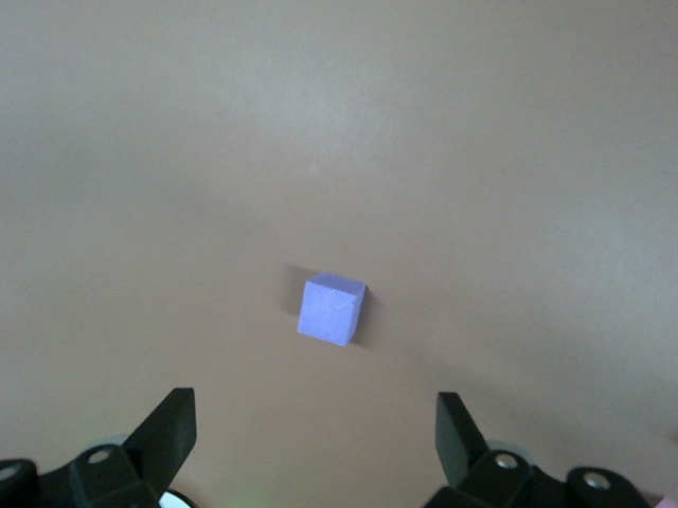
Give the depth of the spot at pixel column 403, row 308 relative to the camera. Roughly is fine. The distance between the lens and the spot at pixel column 403, row 308 is 20 in.
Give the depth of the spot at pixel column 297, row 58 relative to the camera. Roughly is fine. The distance between the lens and the spot at pixel column 297, row 58 is 19 in.
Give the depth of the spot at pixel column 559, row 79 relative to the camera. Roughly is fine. The distance between the lens and the spot at pixel column 559, row 79 is 17 in.
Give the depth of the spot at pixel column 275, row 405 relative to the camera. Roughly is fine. The distance between the lens and the spot at pixel column 275, row 405 is 22 in.
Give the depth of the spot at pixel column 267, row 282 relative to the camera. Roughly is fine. The distance between the lens and the spot at pixel column 267, row 282 is 21 in.
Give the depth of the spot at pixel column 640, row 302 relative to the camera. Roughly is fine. The distance between the lens and the spot at pixel column 640, row 302 is 18 in.
